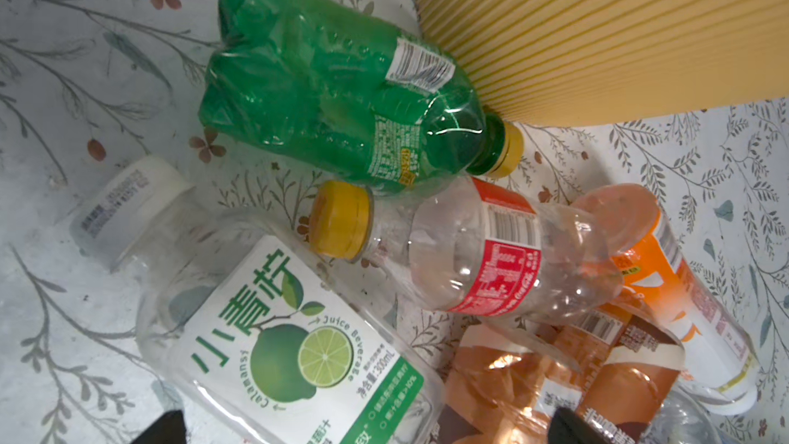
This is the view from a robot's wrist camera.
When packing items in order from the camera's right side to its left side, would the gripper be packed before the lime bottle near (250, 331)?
yes

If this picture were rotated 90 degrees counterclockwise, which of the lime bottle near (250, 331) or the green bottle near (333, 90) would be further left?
the green bottle

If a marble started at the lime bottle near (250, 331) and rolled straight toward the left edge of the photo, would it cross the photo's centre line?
no

